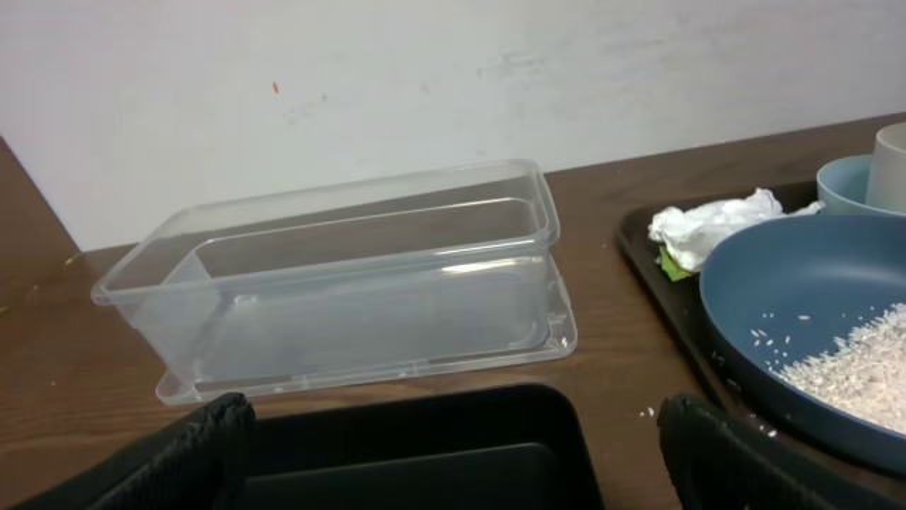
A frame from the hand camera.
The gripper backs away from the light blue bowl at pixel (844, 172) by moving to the left.
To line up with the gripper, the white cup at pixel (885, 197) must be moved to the left in this image.
